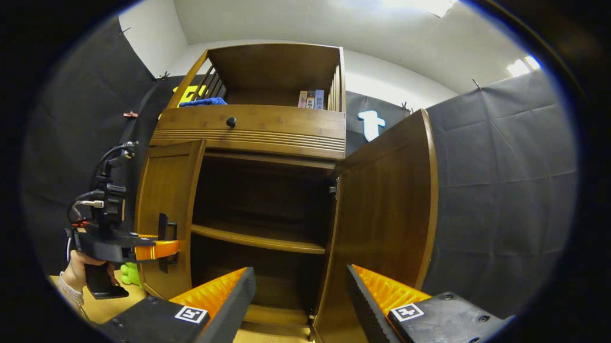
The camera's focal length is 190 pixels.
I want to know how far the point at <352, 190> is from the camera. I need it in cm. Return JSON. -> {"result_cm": 32}
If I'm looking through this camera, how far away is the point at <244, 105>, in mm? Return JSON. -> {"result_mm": 480}
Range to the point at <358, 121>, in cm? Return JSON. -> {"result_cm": 112}
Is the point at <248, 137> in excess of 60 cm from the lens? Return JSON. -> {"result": false}
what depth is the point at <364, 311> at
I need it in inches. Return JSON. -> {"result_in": 3}
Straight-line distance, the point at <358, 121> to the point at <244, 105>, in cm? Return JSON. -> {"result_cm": 83}
